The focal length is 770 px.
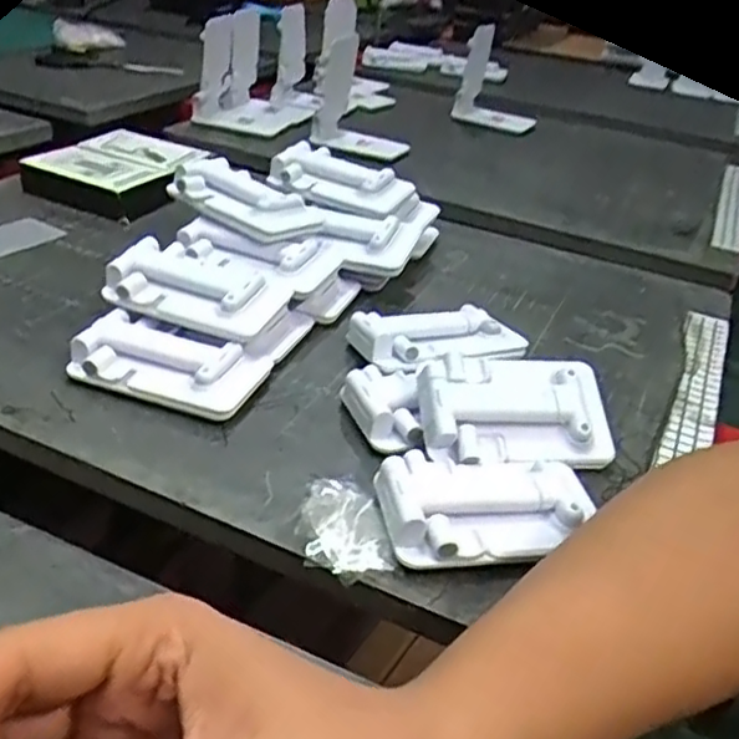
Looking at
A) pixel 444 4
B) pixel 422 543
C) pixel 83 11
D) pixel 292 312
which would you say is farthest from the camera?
pixel 444 4

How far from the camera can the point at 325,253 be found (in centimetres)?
56.1

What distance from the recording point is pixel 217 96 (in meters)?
0.953

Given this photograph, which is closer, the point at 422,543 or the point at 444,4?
the point at 422,543

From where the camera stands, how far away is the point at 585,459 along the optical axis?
0.424 metres

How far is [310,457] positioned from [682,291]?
1.265 ft

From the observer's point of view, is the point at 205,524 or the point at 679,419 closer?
the point at 205,524

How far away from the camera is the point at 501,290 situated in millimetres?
613

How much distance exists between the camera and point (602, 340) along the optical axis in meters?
0.565

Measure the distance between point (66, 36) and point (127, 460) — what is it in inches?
41.32

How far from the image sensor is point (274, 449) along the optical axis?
0.421m

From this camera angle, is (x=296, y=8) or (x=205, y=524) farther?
(x=296, y=8)

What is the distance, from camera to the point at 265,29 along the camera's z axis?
1017 millimetres

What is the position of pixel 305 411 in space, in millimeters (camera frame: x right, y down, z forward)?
(-38, 25, 454)

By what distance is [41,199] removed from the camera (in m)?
0.685

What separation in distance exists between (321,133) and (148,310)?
0.517 metres

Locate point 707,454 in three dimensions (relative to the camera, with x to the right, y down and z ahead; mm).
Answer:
(144, 36, 328)

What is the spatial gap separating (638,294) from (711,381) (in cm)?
14.5

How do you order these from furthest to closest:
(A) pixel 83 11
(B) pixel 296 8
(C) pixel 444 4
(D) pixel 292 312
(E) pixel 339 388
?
(C) pixel 444 4 > (A) pixel 83 11 > (B) pixel 296 8 > (D) pixel 292 312 > (E) pixel 339 388

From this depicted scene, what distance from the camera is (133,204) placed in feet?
2.176

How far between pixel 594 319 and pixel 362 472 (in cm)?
26.1

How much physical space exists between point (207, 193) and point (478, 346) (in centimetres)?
23.3

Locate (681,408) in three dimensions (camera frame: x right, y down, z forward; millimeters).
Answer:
(201, 25, 495)
